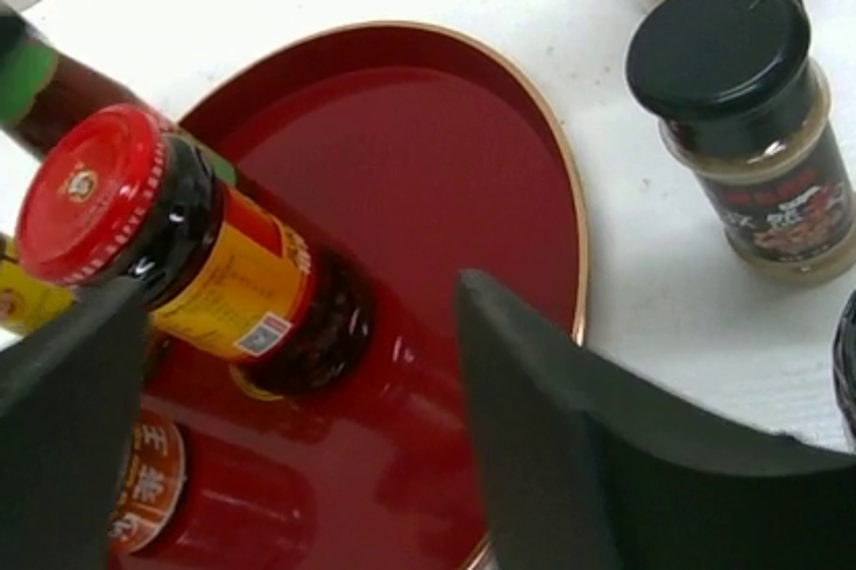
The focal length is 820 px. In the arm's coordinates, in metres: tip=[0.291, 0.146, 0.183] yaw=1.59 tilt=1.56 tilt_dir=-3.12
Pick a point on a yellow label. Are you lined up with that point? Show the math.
Yellow label: at (3, 283)
Spot straight below the gripper: (624, 511)
Error right in the picture ≈ -0.209 m
Error up in the picture ≈ 0.112 m
Picture right, in the arm's axes = (cos(yaw), sin(yaw)) = (cos(1.59), sin(1.59)) = (-0.019, 1.000)
Picture up, in the arm's axes = (-sin(yaw), cos(yaw)) = (-1.000, -0.019)
Move = error right × picture right + error up × picture up = -0.209 × (-0.019, 1.000) + 0.112 × (-1.000, -0.019) = (-0.108, -0.211) m
New position = tip + move = (0.291, 0.146) + (-0.108, -0.211) = (0.183, -0.065) m
Distance to move = √((-0.108)² + (-0.211)²) = 0.237 m
Lined up (within 0.02 m)? 0.237 ≥ 0.02, so no
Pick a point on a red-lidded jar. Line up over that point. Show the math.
Red-lidded jar: at (180, 252)
Spot straight below the gripper: (624, 511)
Error right in the picture ≈ -0.087 m
Error up in the picture ≈ 0.072 m
Picture right, in the arm's axes = (cos(yaw), sin(yaw)) = (cos(1.59), sin(1.59)) = (-0.019, 1.000)
Picture up, in the arm's axes = (-sin(yaw), cos(yaw)) = (-1.000, -0.019)
Move = error right × picture right + error up × picture up = -0.087 × (-0.019, 1.000) + 0.072 × (-1.000, -0.019) = (-0.070, -0.088) m
New position = tip + move = (0.291, 0.146) + (-0.070, -0.088) = (0.221, 0.058) m
Distance to move = √((-0.070)² + (-0.088)²) = 0.112 m
Lined up to begin with (within 0.02 m)? 0.112 ≥ 0.02, so no
